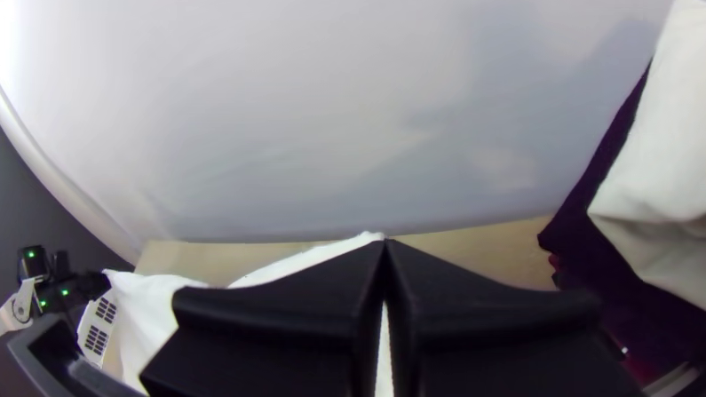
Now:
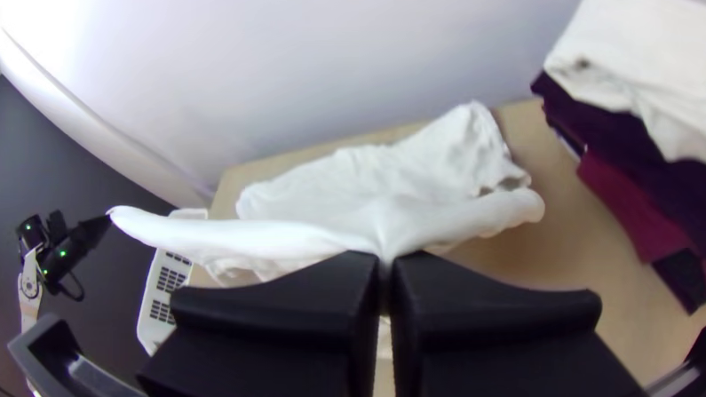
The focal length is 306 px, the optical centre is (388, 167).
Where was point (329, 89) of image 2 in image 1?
[238, 174]
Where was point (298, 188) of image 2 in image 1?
hidden
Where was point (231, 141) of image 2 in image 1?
[152, 211]
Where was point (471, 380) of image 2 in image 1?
on the gripper
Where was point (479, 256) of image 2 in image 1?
out of view
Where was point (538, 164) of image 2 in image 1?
hidden
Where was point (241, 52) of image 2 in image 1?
[139, 113]
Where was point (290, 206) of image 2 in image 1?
hidden
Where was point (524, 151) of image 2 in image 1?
hidden
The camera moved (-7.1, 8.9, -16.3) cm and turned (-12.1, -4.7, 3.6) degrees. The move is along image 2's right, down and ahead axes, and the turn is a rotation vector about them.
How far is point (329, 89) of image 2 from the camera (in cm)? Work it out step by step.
In image 1: (238, 174)
Lens distortion: too large to triangulate
Depth by eye ≈ 57.6 cm
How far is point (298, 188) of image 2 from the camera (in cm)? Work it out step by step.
In image 1: hidden, so can't triangulate
Depth by eye ≈ 58.1 cm
